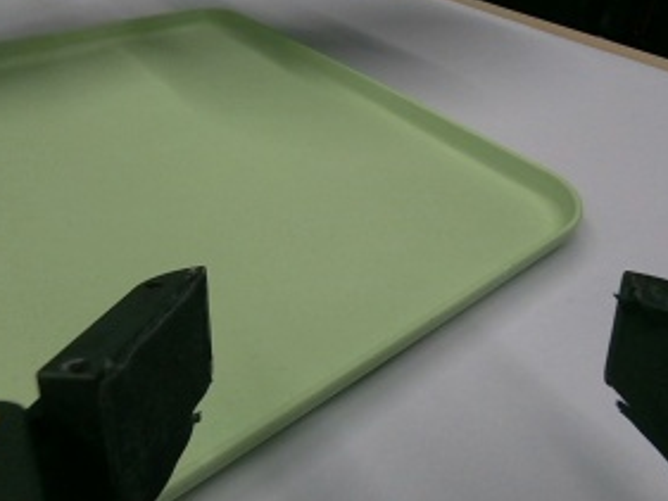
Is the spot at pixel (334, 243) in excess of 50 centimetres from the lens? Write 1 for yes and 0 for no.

0

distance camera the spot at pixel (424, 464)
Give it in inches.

6.3 inches

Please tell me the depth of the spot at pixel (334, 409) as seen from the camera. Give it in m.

0.174 metres

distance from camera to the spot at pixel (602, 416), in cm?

16.9 centimetres

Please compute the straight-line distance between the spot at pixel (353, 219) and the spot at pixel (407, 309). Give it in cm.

6.1 centimetres

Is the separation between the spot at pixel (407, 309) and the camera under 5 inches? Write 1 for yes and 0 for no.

0

